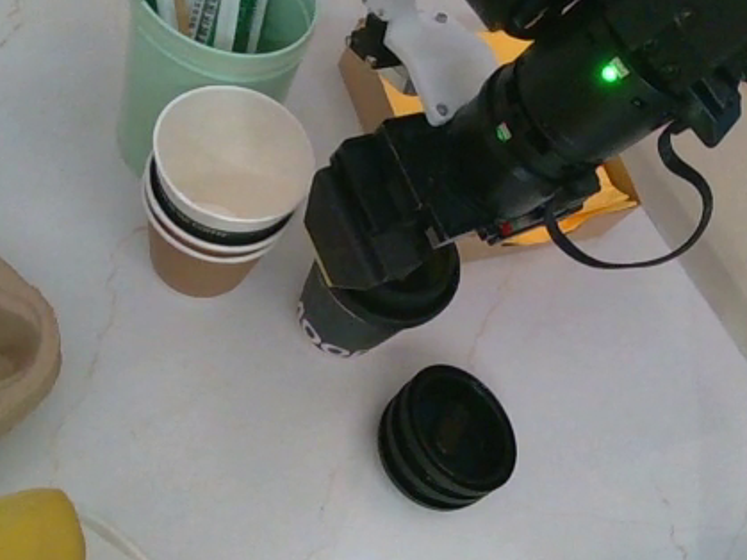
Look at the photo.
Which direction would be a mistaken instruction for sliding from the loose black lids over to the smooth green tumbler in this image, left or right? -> Right
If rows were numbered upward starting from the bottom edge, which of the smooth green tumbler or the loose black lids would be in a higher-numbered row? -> The smooth green tumbler
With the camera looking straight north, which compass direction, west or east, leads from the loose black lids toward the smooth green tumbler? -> West
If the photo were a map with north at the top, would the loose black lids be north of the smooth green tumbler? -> No
